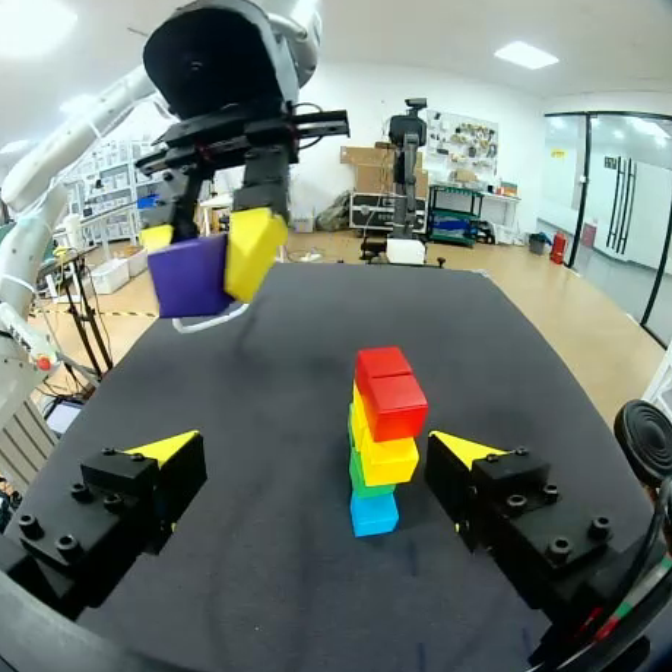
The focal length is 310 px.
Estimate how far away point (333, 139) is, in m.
3.658
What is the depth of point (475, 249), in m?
3.553
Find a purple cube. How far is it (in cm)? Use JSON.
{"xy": [189, 269], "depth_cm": 11.0}
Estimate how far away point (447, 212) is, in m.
3.657
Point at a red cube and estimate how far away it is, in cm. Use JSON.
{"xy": [396, 403], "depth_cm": 17.2}
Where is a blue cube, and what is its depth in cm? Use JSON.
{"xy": [373, 513], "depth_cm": 19.3}
